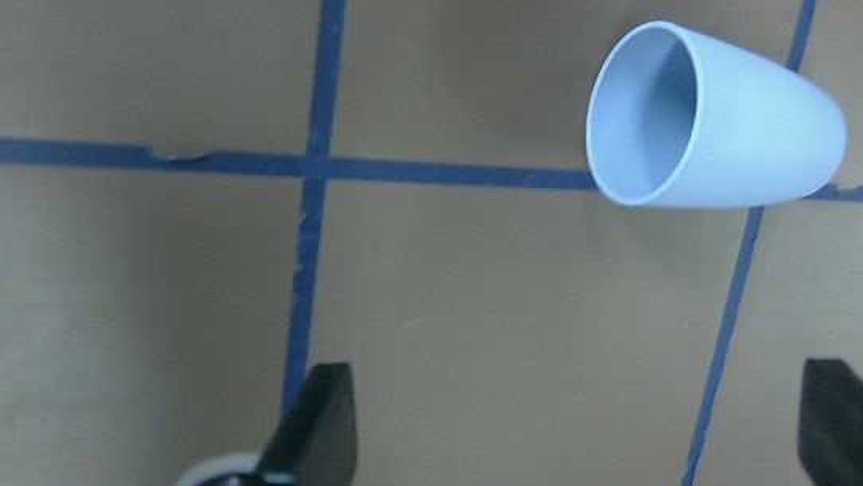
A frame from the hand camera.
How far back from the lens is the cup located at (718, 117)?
Around 290 mm
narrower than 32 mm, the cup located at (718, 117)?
No
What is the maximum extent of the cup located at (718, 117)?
Around 119 mm
